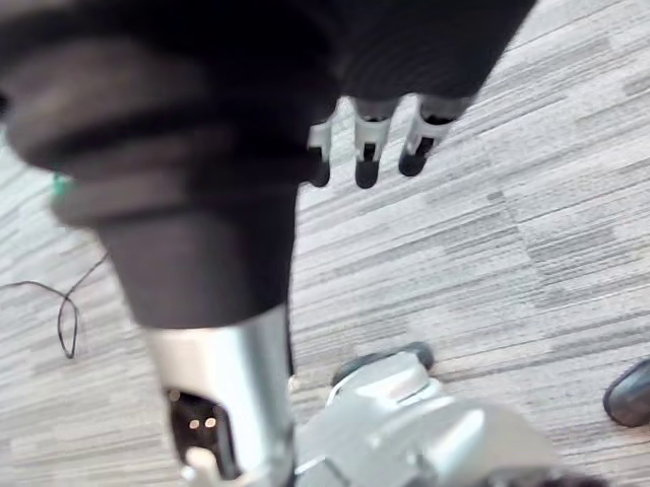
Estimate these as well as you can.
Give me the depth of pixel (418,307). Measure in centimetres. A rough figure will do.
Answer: About 56 cm from the camera.
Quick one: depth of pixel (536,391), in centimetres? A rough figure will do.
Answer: That's 48 cm.
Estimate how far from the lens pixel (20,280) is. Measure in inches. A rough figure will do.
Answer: 40 in or so.
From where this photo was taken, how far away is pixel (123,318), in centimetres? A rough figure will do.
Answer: I'd estimate 82 cm.
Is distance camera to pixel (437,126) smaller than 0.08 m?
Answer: No.
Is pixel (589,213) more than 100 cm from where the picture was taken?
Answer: No.
